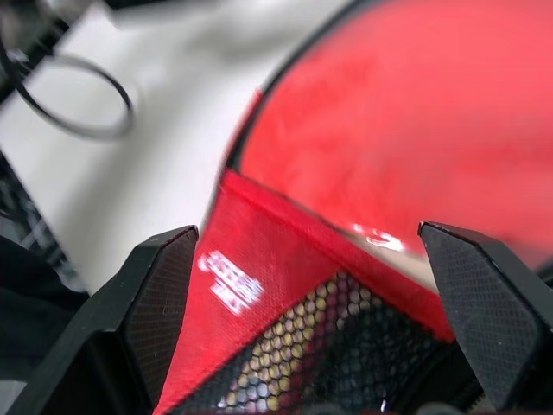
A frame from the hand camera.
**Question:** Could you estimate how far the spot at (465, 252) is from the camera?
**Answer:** 7.9 cm

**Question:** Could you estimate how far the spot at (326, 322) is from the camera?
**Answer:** 12.6 cm

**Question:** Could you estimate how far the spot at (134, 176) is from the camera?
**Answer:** 26.6 cm

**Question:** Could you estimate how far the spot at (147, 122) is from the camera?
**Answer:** 29.0 cm

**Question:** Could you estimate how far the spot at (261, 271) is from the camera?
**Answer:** 14.5 cm

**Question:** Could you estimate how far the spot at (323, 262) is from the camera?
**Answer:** 13.5 cm

